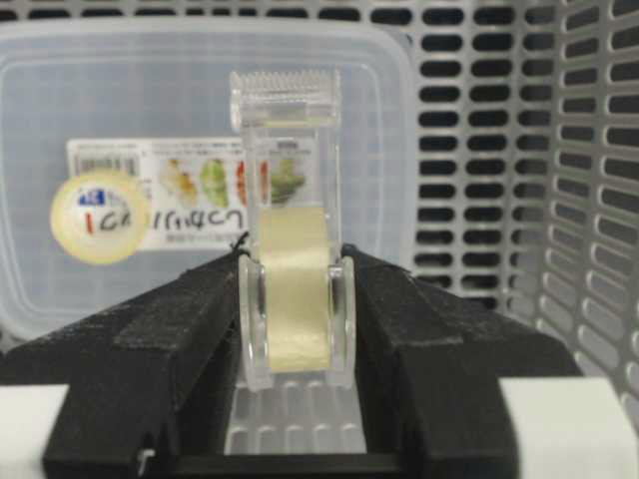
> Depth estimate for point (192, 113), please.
Close to 295 mm.
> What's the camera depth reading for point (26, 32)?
Approximately 285 mm.
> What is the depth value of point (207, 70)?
The depth is 292 mm.
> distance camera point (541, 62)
373 mm, roughly.
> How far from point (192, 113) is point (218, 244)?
Just about 64 mm.
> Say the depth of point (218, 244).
The depth is 308 mm.
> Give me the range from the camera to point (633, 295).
Looks like 299 mm.
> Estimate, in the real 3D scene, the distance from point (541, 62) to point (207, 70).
It comes to 202 mm.
